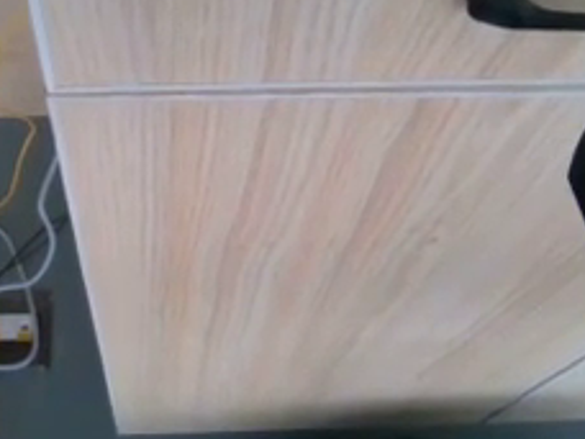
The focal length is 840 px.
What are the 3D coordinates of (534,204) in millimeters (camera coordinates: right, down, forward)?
(136, -10, 507)

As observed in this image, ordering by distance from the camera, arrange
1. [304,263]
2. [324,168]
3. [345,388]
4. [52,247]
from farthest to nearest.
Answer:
[52,247], [345,388], [304,263], [324,168]

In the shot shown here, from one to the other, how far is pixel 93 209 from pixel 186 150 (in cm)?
7.8

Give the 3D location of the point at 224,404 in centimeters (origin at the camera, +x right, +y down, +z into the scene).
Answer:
(-7.1, 18.8, 88.8)

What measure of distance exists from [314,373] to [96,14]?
55.2cm

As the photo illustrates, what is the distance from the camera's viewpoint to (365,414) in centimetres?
98.7

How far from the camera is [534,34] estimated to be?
355 millimetres

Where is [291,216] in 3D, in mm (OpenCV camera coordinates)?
(-2, -2, 489)

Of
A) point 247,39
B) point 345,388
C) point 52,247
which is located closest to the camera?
point 247,39

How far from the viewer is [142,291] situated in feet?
1.87

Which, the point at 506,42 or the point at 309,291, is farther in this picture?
the point at 309,291

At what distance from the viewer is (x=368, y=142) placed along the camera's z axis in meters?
0.42

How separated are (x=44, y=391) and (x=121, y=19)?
2.623 feet

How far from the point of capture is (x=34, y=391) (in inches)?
40.15

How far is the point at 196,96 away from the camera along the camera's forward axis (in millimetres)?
367

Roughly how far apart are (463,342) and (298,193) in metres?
0.34

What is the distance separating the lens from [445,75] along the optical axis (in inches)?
14.77

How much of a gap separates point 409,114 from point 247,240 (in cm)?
15.1

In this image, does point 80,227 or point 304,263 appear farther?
point 304,263

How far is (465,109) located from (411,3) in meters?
0.09

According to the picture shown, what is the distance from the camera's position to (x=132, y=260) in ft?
1.71

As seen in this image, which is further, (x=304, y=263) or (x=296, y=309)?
(x=296, y=309)

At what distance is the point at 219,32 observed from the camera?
1.072ft
